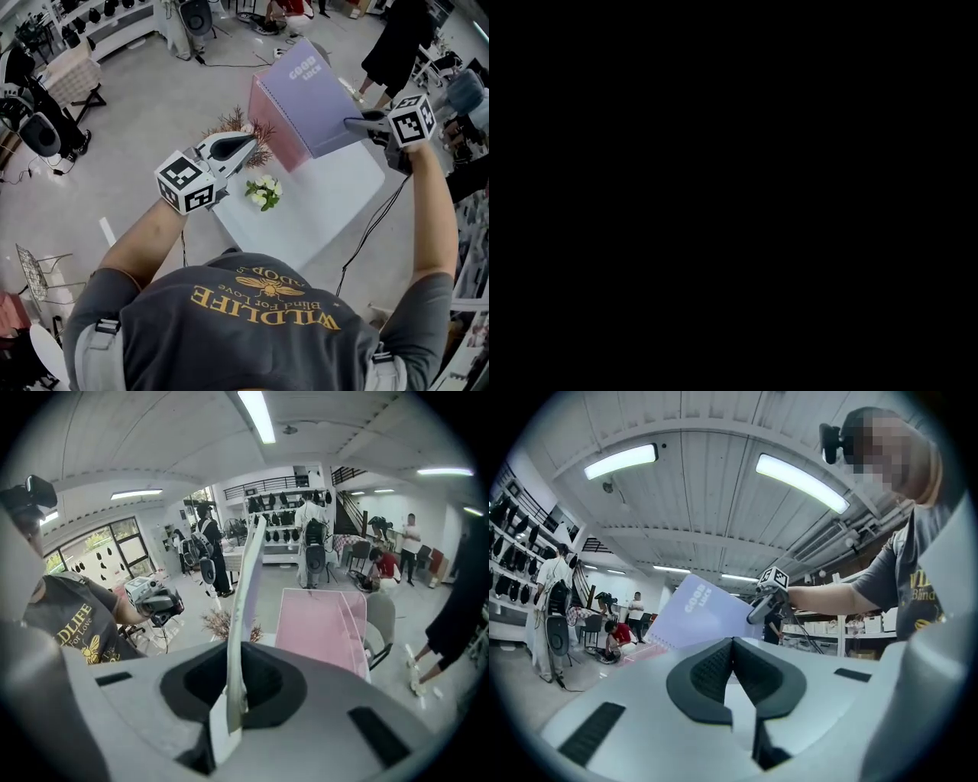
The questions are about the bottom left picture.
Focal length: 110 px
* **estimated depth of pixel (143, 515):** 9.3 ft.
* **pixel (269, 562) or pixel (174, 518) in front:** Pixel (269, 562).
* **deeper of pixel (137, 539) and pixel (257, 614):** Pixel (137, 539).
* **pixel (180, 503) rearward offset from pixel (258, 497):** 6.0 ft.
